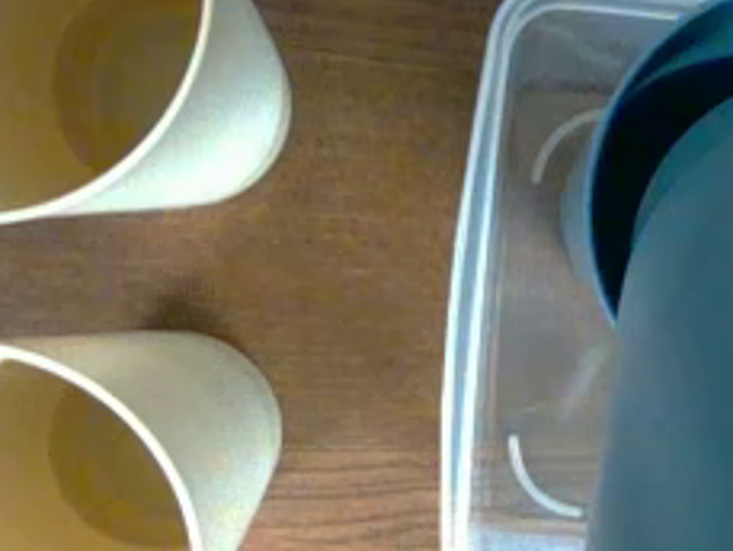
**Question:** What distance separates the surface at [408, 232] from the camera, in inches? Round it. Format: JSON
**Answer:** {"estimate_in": 15}

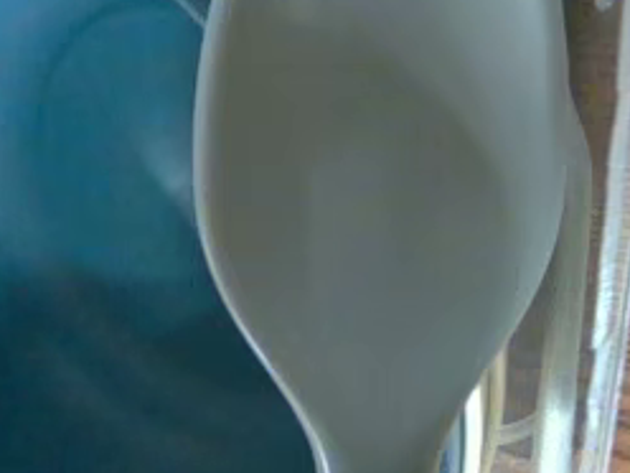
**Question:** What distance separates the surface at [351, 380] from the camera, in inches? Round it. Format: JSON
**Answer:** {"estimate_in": 3}

